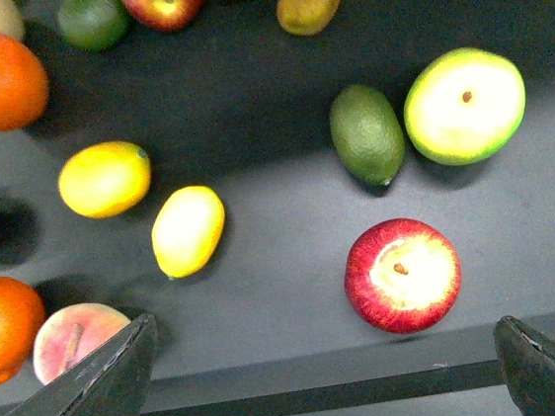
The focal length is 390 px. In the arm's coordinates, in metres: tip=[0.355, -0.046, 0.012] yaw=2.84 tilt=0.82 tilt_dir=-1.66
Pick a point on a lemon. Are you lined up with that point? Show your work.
Lemon: at (187, 229)
Going straight down, the gripper lands at: (359, 346)
Gap right in the picture ≈ -0.136 m
Gap up in the picture ≈ 0.091 m
Picture right, in the arm's axes = (cos(yaw), sin(yaw)) = (cos(2.84), sin(2.84)) = (-0.955, 0.297)
Picture up, in the arm's axes = (-sin(yaw), cos(yaw)) = (-0.297, -0.955)
Move = gap right × picture right + gap up × picture up = -0.136 × (-0.955, 0.297) + 0.091 × (-0.297, -0.955) = (0.103, -0.127) m
New position = tip + move = (0.355, -0.046) + (0.103, -0.127) = (0.458, -0.173) m
Distance to move = √(0.103² + (-0.127)²) = 0.164 m
Lined up (within 0.02 m)? 0.164 ≥ 0.02, so no
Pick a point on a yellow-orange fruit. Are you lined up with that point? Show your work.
Yellow-orange fruit: at (104, 178)
Going straight down, the gripper lands at: (359, 346)
Gap right in the picture ≈ -0.217 m
Gap up in the picture ≈ 0.140 m
Picture right, in the arm's axes = (cos(yaw), sin(yaw)) = (cos(2.84), sin(2.84)) = (-0.955, 0.297)
Picture up, in the arm's axes = (-sin(yaw), cos(yaw)) = (-0.297, -0.955)
Move = gap right × picture right + gap up × picture up = -0.217 × (-0.955, 0.297) + 0.140 × (-0.297, -0.955) = (0.166, -0.198) m
New position = tip + move = (0.355, -0.046) + (0.166, -0.198) = (0.521, -0.244) m
Distance to move = √(0.166² + (-0.198)²) = 0.258 m
Lined up (within 0.02 m)? 0.258 ≥ 0.02, so no
